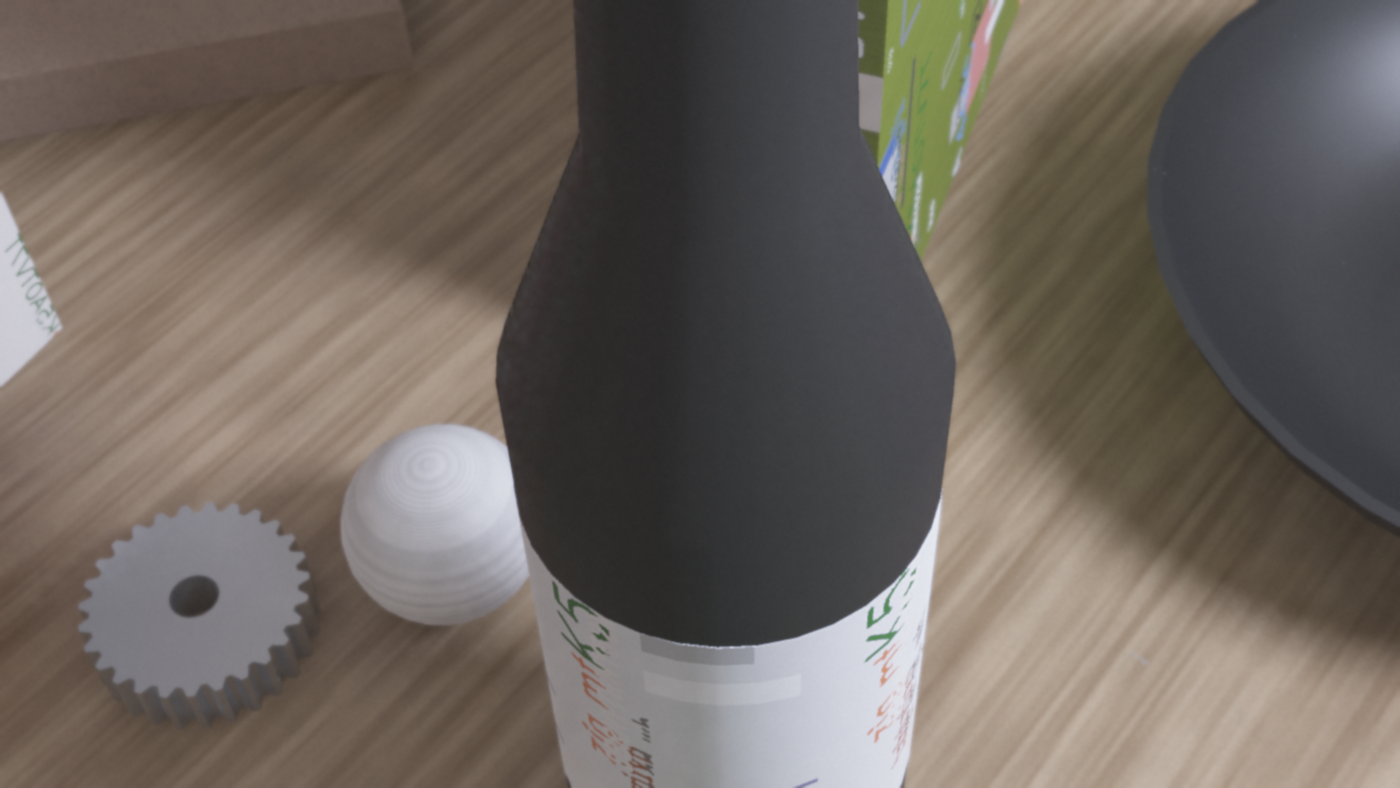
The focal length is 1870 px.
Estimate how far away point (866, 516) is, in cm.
23.0
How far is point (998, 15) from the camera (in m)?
0.458
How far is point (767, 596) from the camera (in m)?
0.235
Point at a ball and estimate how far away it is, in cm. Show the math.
Position in the image: (435, 525)
Edges: (413, 429), (446, 624)
Apparent size = √((446 - 413)² + (624 - 429)²) = 198 px
Physical size ≈ 3.8 cm
Depth = focal length · physical size / apparent size = 1870 · 3.8 / 198 = 35.9 cm
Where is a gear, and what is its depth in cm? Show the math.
Position in the image: (213, 645)
Edges: (97, 670), (306, 561)
Apparent size = √((306 - 97)² + (670 - 561)²) = 236 px
Physical size ≈ 4.5 cm
Depth = focal length · physical size / apparent size = 1870 · 4.5 / 236 = 35.7 cm
